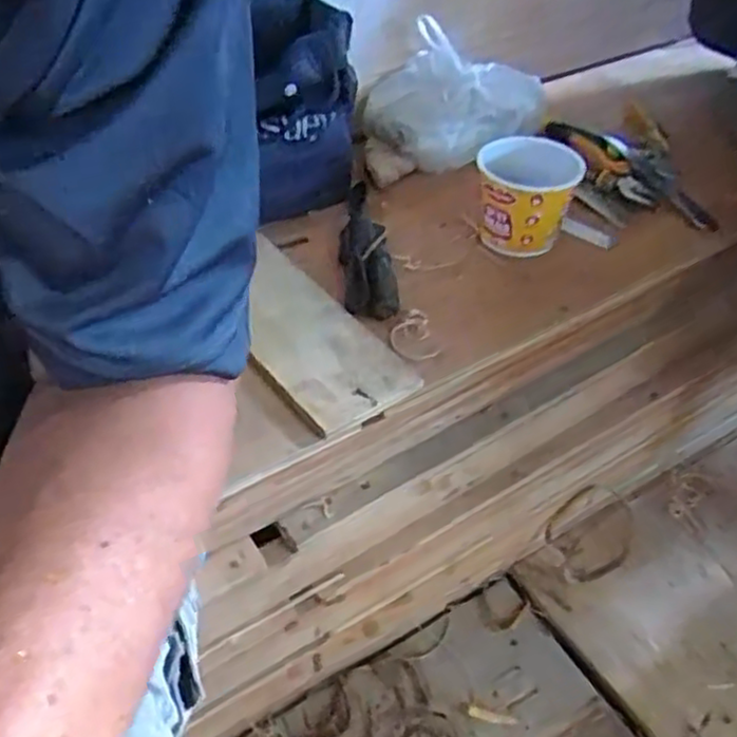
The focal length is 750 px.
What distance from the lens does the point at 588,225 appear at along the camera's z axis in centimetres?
72.9

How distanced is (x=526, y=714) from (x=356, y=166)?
0.56 m

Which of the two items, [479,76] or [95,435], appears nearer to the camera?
[95,435]

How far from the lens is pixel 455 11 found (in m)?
0.88

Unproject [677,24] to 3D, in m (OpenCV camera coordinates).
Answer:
(0.407, -0.453, 0.987)

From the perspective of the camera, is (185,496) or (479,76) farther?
(479,76)

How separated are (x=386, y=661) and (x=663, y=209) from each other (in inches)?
20.09

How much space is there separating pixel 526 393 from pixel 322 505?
0.21 meters

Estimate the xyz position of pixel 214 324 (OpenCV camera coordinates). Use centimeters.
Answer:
(-5.7, -1.6, 27.8)

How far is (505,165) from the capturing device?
680mm

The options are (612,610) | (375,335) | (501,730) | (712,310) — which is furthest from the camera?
(712,310)

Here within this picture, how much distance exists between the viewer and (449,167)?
76.8 centimetres

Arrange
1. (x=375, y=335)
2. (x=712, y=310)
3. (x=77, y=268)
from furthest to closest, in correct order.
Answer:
(x=712, y=310)
(x=375, y=335)
(x=77, y=268)

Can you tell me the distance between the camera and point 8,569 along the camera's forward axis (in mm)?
208

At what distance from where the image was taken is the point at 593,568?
0.77 metres

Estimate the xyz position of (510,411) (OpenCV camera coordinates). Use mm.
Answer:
(123, 37, 647)

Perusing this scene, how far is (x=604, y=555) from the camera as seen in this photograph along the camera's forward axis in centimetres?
78.2

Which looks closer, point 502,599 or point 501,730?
point 501,730

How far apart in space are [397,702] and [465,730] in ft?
0.21

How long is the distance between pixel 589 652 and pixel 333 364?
407mm

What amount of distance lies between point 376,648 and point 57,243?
581 mm

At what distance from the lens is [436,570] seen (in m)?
0.69

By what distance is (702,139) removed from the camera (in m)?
1.07
